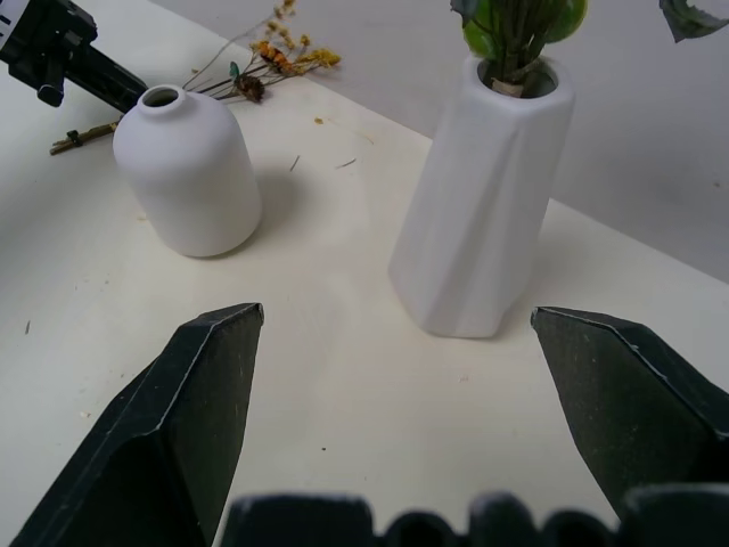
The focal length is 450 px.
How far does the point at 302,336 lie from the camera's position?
268 mm

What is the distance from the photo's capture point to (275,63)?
0.423 metres

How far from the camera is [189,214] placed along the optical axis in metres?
0.265

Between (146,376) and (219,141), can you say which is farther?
(219,141)

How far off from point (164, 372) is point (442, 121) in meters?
0.165

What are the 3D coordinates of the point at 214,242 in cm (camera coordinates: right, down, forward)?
(-9.2, -2.0, 28.6)

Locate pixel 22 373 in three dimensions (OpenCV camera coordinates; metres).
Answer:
(-0.192, 0.057, 0.253)

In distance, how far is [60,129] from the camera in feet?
1.222

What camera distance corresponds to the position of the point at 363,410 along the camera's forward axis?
242 millimetres

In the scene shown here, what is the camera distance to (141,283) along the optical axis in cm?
28.8

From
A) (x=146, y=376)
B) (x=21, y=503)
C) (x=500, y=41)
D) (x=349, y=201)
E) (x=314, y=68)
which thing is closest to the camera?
(x=146, y=376)

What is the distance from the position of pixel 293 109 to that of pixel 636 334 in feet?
1.213

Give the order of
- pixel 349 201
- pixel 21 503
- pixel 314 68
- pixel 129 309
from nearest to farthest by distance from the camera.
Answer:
pixel 21 503 → pixel 129 309 → pixel 349 201 → pixel 314 68

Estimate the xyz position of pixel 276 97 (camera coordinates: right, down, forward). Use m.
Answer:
(-0.075, -0.158, 0.403)

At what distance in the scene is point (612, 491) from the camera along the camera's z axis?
75 mm

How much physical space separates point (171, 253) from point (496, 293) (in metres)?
0.210

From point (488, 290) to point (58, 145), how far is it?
0.352 meters

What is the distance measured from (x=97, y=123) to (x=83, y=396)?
0.804ft

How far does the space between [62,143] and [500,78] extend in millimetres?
350

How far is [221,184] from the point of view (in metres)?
0.257

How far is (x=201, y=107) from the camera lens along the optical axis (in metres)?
0.243

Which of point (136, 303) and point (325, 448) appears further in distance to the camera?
point (136, 303)
